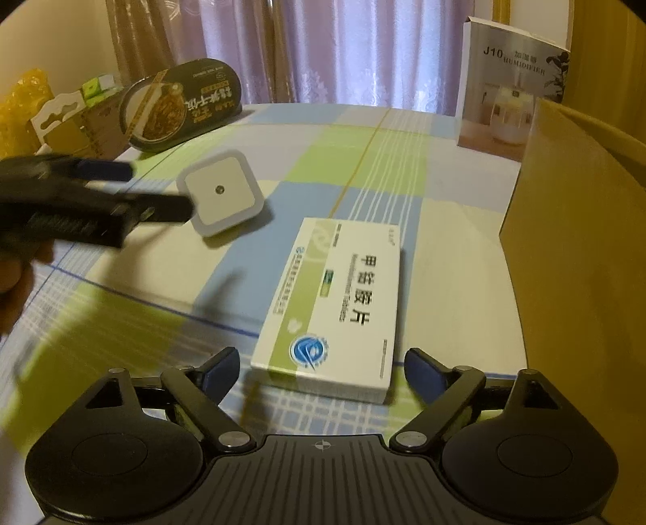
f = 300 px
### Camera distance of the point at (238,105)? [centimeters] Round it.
The point at (238,105) sits about 44 cm away.

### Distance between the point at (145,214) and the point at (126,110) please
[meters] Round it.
Just about 0.36 m.

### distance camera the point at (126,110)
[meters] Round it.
I'd say 0.33 m.

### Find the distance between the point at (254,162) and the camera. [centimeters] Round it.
Maybe 34 cm.

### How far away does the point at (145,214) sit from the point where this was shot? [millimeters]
Approximately 139 mm.

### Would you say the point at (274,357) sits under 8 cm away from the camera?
No

